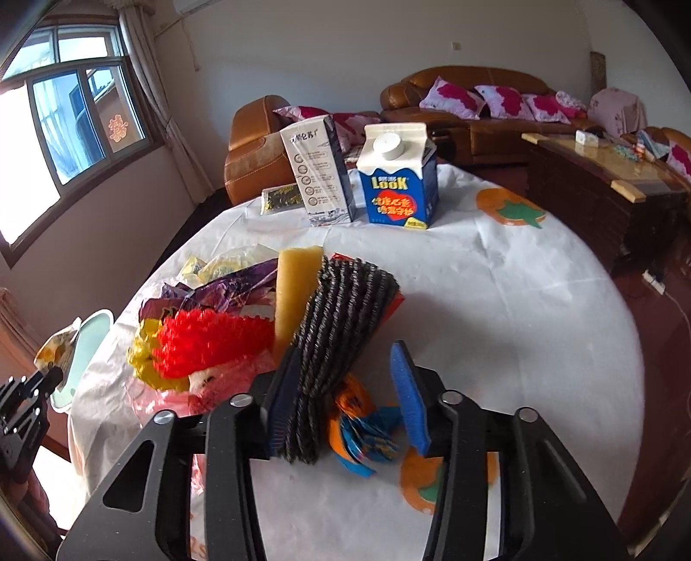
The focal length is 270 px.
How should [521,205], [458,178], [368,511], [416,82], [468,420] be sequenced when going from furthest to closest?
[416,82] → [458,178] → [521,205] → [368,511] → [468,420]

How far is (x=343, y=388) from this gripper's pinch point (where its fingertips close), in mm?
25

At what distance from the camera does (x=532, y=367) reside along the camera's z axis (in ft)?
0.44

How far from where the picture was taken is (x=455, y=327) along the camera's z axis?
178 mm

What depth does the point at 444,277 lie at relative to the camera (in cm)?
21.7

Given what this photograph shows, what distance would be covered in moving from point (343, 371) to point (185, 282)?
0.17m

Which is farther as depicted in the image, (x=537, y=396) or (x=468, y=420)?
(x=537, y=396)

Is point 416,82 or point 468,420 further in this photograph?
point 416,82

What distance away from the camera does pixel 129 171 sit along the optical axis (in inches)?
54.46

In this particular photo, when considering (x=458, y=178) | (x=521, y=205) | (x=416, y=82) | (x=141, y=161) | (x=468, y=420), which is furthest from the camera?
(x=416, y=82)

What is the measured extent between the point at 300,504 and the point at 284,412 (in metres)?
0.09

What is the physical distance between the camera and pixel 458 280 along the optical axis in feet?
0.69

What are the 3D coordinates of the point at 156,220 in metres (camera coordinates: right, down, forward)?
(-1.471, -0.502, 1.707)

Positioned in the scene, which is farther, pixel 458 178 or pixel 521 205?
pixel 458 178

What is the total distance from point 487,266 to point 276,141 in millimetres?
1210

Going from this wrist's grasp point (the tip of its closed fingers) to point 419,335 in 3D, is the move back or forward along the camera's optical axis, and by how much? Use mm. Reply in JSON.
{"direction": "forward", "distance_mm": 53}

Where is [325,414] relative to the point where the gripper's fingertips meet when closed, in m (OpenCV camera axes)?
(-0.010, 0.036, 0.005)

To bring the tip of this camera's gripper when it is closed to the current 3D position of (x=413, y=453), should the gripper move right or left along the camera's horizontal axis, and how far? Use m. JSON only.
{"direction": "right", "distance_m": 0.039}

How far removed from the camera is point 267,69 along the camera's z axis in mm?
1833

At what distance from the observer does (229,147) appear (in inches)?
47.99

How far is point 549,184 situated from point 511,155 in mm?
741

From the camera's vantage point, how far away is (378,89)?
6.800 ft

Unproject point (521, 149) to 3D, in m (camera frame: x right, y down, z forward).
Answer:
(1.392, -1.034, 1.527)

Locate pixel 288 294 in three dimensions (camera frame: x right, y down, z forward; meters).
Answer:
(-0.034, 0.007, 0.165)

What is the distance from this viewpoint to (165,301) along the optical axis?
181 mm

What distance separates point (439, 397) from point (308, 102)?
2722 millimetres

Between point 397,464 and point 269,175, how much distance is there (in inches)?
48.14
